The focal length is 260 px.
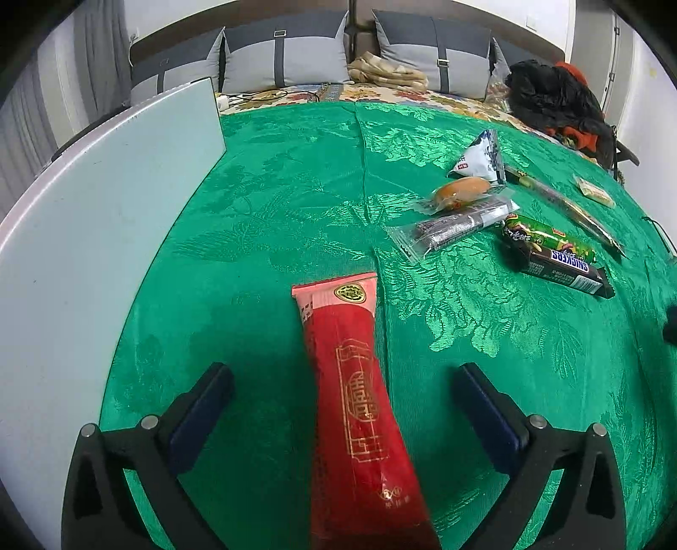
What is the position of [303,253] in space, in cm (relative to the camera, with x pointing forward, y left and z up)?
(15.4, 2.3, 2.2)

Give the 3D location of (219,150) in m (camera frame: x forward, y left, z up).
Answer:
(0.240, 0.138, 0.158)

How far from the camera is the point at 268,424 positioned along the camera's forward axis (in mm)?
98

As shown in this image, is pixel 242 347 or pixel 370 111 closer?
pixel 242 347

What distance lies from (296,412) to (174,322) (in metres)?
0.087

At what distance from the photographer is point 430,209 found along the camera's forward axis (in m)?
0.176

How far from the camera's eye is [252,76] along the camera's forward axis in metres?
0.762

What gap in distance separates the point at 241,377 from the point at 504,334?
5.39 inches

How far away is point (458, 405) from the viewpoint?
0.101 m

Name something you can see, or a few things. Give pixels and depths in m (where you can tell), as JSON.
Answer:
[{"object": "white board", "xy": [85, 237]}, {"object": "long red snack pack", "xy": [356, 389], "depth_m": 0.080}, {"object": "pale wafer pack", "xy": [595, 193]}, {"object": "clear-wrapped dark bar", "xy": [457, 224]}, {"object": "long thin dark pack", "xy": [567, 207]}, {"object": "green cloth", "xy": [271, 237], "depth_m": 0.163}]

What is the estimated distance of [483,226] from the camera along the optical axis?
0.161 meters

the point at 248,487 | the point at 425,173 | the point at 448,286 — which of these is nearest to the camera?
the point at 248,487

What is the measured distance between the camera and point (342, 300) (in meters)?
0.111

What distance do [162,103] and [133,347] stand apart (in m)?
0.186

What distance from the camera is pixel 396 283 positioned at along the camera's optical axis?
0.141 metres

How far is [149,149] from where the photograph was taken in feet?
0.438

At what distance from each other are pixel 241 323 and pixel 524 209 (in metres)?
0.250

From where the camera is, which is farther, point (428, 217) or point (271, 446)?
point (428, 217)
